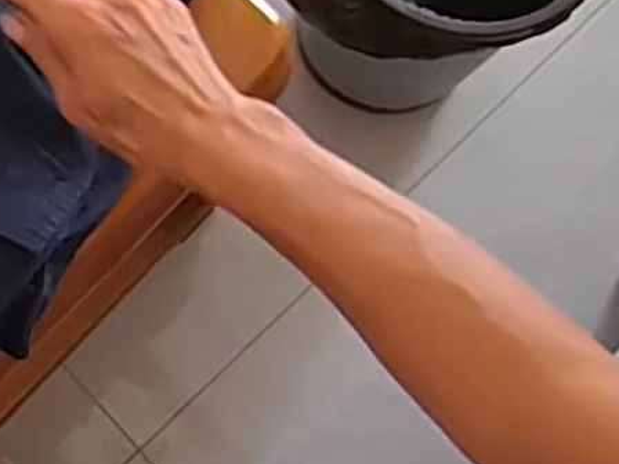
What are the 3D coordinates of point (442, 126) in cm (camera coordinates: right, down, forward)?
(12.8, -11.0, 101.8)

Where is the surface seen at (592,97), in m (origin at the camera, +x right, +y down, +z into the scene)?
(0.302, -0.153, 1.146)

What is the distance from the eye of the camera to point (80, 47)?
0.384m

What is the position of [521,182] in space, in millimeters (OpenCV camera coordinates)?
(243, -62, 1230)

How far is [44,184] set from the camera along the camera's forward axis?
1.533 ft

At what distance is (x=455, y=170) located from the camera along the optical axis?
4.283 feet

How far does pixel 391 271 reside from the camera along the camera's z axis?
365mm

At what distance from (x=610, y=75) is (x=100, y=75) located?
0.851 meters

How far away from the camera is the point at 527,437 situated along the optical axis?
34.2 cm

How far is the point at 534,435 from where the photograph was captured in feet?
1.113

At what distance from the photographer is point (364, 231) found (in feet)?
1.217

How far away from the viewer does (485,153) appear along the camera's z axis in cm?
127.3

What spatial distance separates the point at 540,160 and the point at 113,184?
0.813m

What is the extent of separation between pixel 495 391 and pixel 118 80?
183 millimetres

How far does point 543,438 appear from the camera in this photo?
1.102ft
